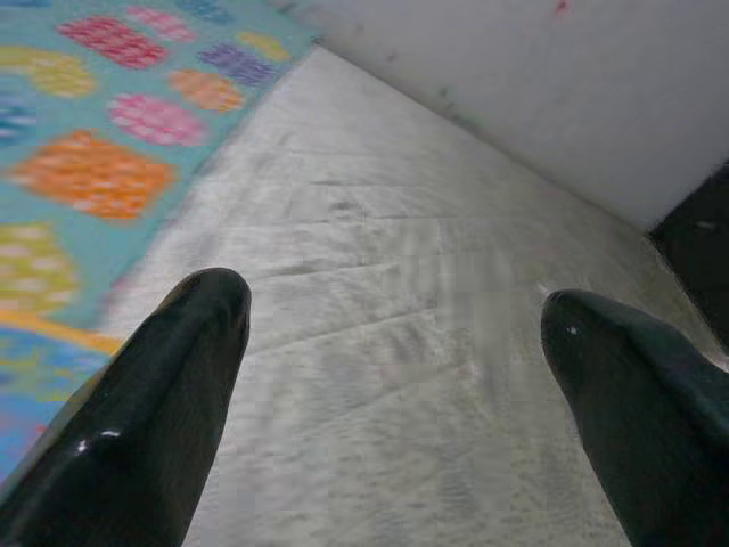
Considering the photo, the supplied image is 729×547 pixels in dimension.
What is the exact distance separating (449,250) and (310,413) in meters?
0.45

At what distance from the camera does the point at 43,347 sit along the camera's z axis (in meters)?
0.38

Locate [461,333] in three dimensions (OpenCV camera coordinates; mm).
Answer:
(134, 83, 666)

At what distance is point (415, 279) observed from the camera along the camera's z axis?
702 mm

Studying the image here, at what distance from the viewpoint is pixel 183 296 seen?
0.08m

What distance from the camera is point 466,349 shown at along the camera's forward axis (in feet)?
2.12

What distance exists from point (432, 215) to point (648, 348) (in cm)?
81.3

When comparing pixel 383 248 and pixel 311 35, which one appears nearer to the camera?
pixel 383 248

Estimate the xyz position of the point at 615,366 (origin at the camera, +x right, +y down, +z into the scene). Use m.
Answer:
(0.040, 0.015, 0.075)

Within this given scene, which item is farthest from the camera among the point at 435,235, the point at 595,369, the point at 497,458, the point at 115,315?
the point at 435,235

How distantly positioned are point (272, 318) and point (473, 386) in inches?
10.75

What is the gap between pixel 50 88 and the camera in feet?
1.94

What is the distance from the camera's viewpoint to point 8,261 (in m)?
0.41

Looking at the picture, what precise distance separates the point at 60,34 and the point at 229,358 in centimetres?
82.0

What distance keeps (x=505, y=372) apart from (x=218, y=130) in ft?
1.84

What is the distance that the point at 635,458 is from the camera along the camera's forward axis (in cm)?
7.1

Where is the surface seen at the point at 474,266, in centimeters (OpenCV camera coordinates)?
(18.7, -1.7, 81.8)

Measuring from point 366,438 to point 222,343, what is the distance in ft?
1.36

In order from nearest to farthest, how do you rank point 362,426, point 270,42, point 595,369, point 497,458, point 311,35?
point 595,369
point 362,426
point 497,458
point 270,42
point 311,35

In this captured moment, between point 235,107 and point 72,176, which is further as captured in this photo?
point 235,107

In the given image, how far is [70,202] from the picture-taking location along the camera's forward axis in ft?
1.60

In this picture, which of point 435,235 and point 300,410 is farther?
point 435,235

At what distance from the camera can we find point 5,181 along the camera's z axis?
46.6 cm
